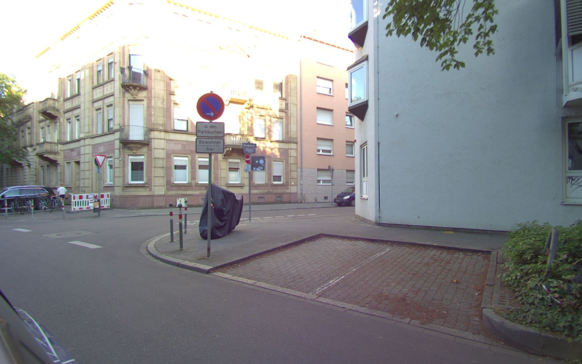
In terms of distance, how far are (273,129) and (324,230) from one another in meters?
17.0

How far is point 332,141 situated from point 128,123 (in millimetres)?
17011

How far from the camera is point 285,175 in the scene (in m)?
25.9

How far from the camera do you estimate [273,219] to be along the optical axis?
1428 centimetres

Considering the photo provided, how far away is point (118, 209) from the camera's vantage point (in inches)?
788

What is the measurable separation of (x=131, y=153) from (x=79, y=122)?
9124 mm

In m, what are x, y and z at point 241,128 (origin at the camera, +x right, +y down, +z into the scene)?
(-3.78, -3.99, 23.65)

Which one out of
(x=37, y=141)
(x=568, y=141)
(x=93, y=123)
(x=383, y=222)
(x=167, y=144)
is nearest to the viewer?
(x=568, y=141)

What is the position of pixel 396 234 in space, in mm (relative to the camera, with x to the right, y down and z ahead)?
(2933, 1434, 8605)

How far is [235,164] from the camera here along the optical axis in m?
23.4

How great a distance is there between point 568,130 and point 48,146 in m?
32.2

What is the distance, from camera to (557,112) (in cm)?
775

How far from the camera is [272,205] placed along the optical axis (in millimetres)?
24993

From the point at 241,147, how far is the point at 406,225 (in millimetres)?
7088

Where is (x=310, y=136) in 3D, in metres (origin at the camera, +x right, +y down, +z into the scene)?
(1.72, -3.91, 27.24)

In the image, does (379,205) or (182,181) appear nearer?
(379,205)

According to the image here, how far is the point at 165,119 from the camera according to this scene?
20745 mm

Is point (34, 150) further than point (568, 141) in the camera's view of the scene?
Yes

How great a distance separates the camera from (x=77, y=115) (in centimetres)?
2446

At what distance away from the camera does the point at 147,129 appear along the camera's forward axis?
20.1 metres

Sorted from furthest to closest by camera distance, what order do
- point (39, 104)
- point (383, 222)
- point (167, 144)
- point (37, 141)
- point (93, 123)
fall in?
1. point (37, 141)
2. point (39, 104)
3. point (93, 123)
4. point (167, 144)
5. point (383, 222)

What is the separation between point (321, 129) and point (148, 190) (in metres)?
15.4

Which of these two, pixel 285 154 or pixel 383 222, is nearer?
pixel 383 222
